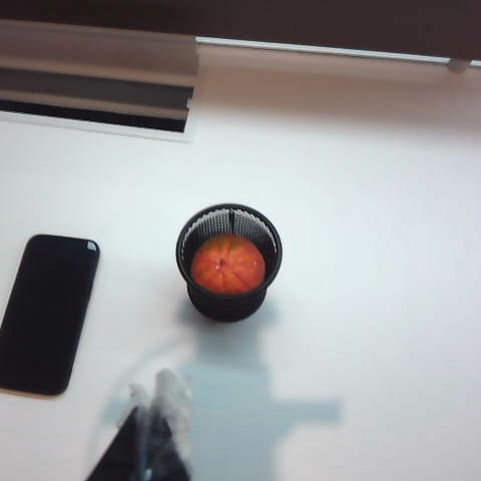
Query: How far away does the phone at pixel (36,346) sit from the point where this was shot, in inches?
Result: Approximately 18 inches.
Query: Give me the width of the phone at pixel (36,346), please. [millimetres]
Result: I'd say 84 millimetres.
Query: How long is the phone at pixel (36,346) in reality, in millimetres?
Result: I'd guess 163 millimetres.
